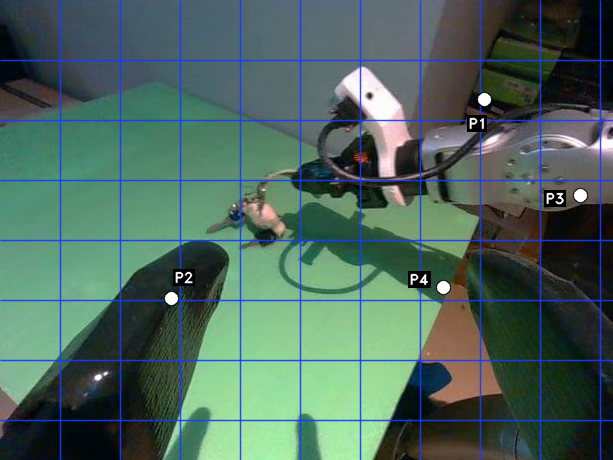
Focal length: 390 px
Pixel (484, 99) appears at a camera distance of 873 millimetres.
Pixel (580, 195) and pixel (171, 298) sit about 261 millimetres from each other.
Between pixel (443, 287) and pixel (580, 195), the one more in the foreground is pixel (580, 195).
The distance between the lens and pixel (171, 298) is 69 millimetres.
